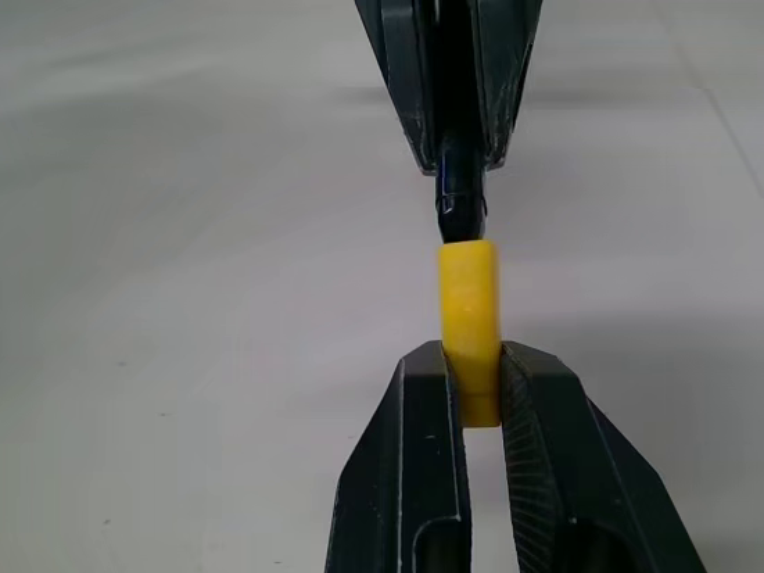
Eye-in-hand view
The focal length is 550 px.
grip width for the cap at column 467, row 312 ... 10 millimeters.
